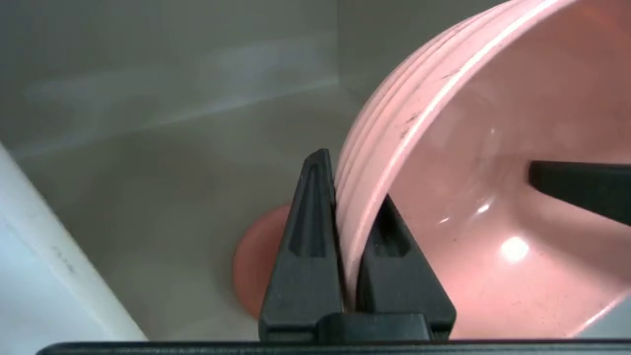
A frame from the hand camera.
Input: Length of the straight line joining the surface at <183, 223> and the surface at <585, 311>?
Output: Approx. 350 millimeters
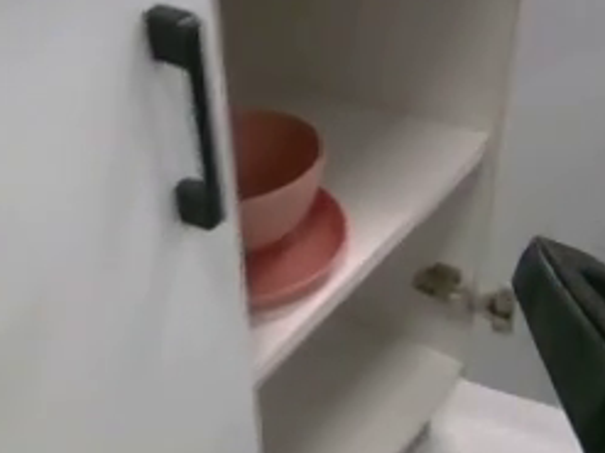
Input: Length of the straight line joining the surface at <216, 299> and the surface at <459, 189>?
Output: Approx. 447 millimeters
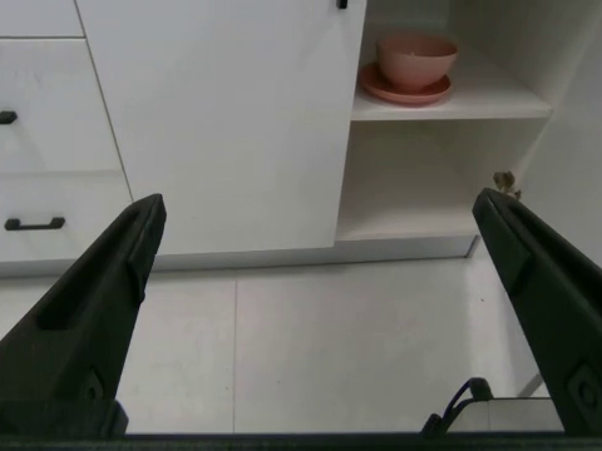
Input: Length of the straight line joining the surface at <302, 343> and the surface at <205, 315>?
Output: Approx. 214 millimeters
